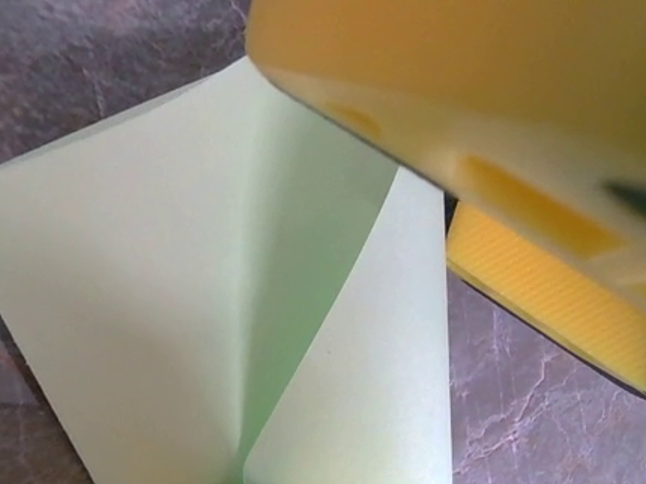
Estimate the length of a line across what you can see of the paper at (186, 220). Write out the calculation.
Physical size ≈ 5.2 cm
Opposite edges: (127, 113), (290, 407)
Size in pixels = sqrt((290 - 127)^2 + (407 - 113)^2) = 336 px
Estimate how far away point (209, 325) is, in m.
0.09
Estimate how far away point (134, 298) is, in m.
0.08
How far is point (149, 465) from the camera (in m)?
0.08
